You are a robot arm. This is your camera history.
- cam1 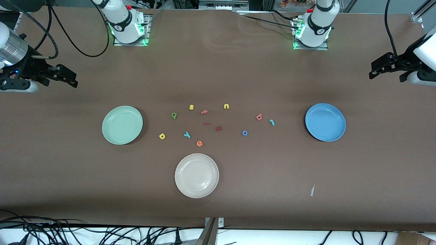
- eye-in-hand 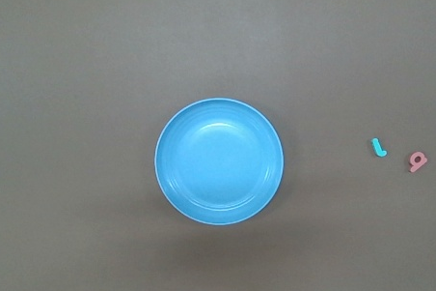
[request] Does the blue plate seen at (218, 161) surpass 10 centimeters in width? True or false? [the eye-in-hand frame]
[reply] True.
